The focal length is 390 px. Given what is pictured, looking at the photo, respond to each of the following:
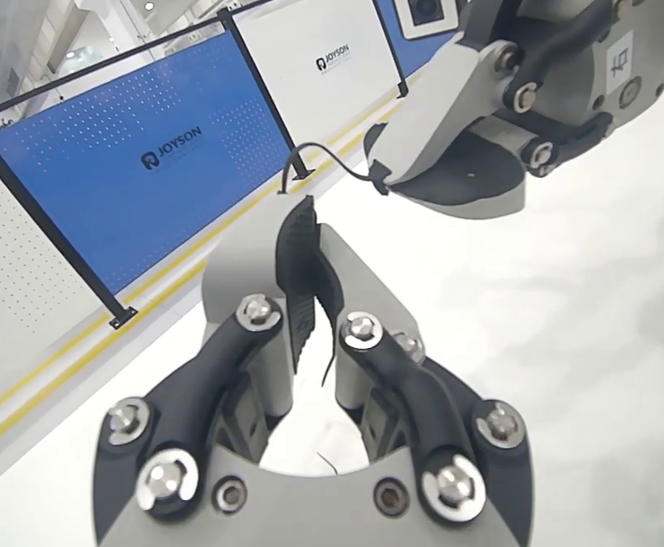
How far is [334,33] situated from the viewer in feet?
8.845

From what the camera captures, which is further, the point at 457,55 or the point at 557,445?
the point at 557,445

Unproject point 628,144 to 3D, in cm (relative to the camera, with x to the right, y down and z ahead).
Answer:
(29.9, -12.9, 38.2)

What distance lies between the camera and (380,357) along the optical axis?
0.086 m

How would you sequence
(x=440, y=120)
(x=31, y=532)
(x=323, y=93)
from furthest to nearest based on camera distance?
(x=323, y=93)
(x=31, y=532)
(x=440, y=120)

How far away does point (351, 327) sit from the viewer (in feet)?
0.300

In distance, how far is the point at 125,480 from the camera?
0.066 m

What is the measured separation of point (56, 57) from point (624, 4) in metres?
6.594

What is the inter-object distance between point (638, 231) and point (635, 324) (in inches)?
3.73

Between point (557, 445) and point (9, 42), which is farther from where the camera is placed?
point (9, 42)

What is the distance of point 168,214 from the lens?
209.9 cm

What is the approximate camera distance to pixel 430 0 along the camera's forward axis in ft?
0.582

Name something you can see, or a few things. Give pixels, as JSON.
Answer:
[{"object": "tie", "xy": [331, 155]}]

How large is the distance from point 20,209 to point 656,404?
2.099 metres

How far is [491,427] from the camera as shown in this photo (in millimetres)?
76

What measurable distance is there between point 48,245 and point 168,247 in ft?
1.950

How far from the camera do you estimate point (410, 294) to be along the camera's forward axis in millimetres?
347

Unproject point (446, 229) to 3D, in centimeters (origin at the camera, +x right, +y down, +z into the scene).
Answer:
(11.8, -4.6, 40.2)
